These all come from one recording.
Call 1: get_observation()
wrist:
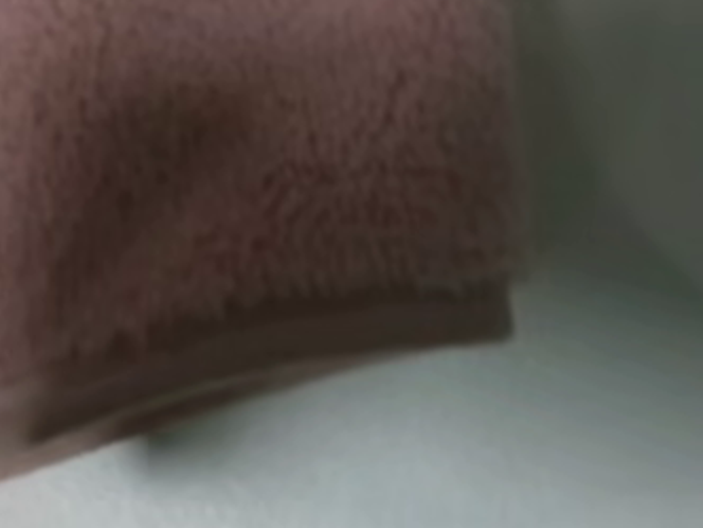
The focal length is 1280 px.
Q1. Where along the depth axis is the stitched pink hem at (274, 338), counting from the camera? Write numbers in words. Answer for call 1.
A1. thirteen centimetres

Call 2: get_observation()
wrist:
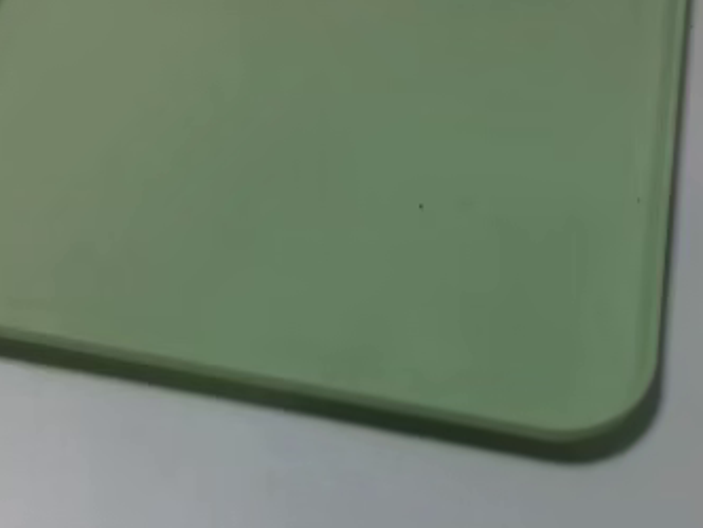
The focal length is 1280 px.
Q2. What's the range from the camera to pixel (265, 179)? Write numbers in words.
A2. forty-five centimetres

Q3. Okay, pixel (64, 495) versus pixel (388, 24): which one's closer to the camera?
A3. pixel (64, 495)

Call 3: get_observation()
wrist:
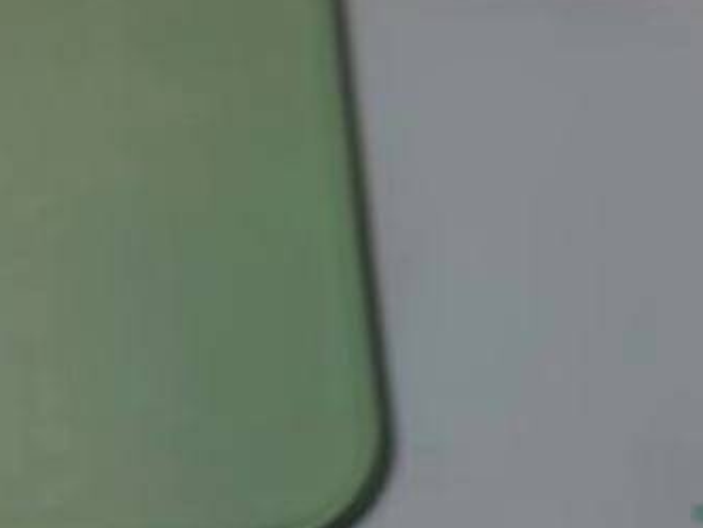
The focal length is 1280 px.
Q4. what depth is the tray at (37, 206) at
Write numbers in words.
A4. forty-one centimetres

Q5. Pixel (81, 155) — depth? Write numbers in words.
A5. forty-two centimetres

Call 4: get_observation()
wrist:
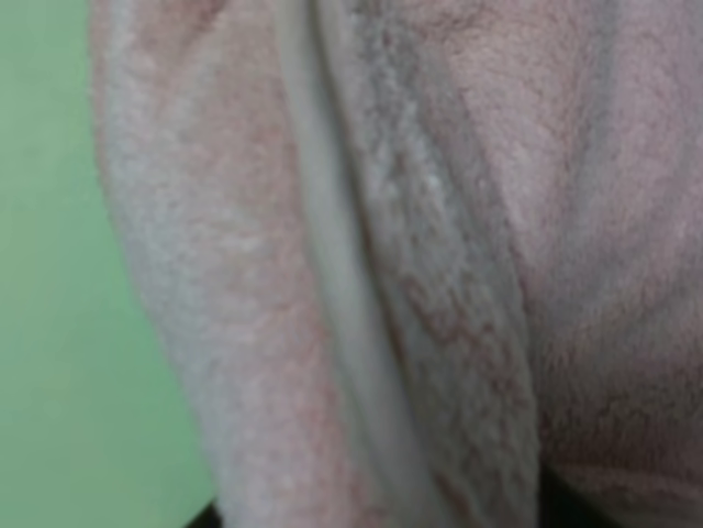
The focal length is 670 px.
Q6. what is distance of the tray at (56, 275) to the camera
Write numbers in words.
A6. eighteen centimetres

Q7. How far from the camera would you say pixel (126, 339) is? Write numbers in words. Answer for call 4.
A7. eighteen centimetres

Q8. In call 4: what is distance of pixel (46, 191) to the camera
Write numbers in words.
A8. eighteen centimetres

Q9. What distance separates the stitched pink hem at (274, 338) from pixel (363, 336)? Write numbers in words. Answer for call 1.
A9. one centimetre

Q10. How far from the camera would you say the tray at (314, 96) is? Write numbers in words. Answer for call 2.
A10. forty-seven centimetres

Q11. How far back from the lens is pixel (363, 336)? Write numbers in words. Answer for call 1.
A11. thirteen centimetres

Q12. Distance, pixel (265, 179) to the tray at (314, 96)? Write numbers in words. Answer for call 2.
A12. four centimetres

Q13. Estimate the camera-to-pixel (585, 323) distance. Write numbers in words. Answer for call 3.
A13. forty centimetres

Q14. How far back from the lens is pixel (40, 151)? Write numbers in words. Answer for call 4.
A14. eighteen centimetres

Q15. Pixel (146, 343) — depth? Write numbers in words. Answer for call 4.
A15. eighteen centimetres

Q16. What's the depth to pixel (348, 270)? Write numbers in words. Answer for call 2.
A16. forty-two centimetres

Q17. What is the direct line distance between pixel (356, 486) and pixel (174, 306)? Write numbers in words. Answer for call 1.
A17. three centimetres

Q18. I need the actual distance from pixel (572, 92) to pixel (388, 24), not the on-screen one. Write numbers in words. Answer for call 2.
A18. seven centimetres

